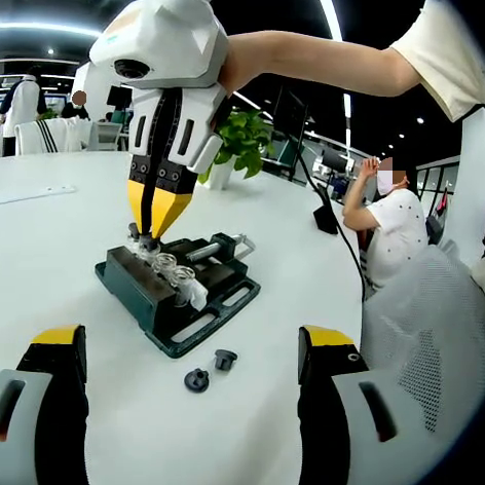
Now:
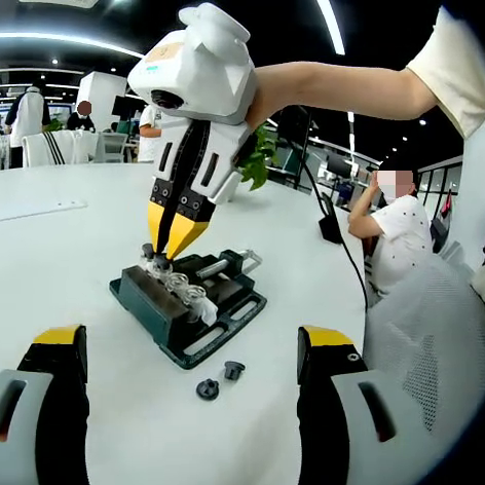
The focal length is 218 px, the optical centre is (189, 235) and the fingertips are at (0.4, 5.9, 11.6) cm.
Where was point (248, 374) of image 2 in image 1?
[240, 365]
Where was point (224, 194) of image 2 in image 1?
[204, 162]
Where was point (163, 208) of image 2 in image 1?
[143, 184]
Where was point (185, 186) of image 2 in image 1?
[162, 158]
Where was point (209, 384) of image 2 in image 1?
[197, 375]
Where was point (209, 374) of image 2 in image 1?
[198, 363]
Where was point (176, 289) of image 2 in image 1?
[163, 270]
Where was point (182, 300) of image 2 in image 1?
[169, 282]
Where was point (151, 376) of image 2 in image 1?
[138, 364]
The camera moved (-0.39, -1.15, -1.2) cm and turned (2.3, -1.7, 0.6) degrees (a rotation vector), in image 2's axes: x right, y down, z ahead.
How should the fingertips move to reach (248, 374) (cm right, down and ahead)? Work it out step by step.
Match in image 1: (240, 365)
Lens distortion: too large to triangulate
Depth by eye ≈ 16.4 cm
Right of the camera ≈ 5.4 cm
Down from the camera ≈ 12.7 cm
From the fingertips = (right, down, depth) − fingertips = (5.4, 12.7, 16.4) − (0.4, 5.9, 11.6) = (5.0, 6.8, 4.8) cm
If I closed now, would that point be between the fingertips? no
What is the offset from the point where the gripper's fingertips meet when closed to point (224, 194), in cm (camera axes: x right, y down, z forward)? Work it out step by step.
Match in image 1: (204, 162)
Lens distortion: too large to triangulate
Depth by eye ≈ 16.3 cm
Right of the camera = (x − centre x) × depth ÷ focal length = (224 − 189) × 16.3 ÷ 218 = 2.6 cm
Down from the camera = (y − centre y) × depth ÷ focal length = (194 − 235) × 16.3 ÷ 218 = -3.1 cm
From the fingertips = (right, down, depth) − fingertips = (2.6, -3.1, 16.3) − (0.4, 5.9, 11.6) = (2.2, -9.0, 4.7) cm
If I closed now, would that point be between the fingertips? no
